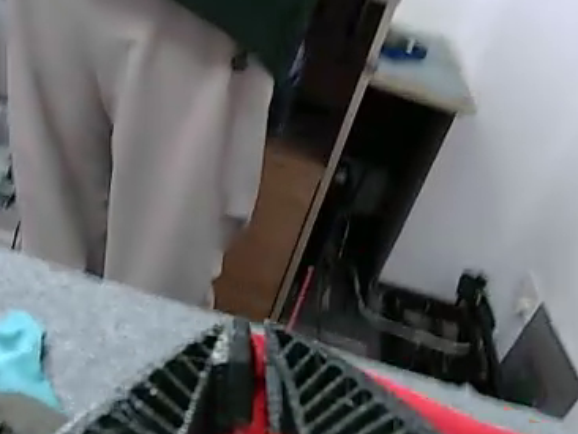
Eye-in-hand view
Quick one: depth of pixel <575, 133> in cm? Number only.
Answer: 133
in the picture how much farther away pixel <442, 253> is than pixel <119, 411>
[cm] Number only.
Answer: 148
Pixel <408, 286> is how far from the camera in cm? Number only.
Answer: 163
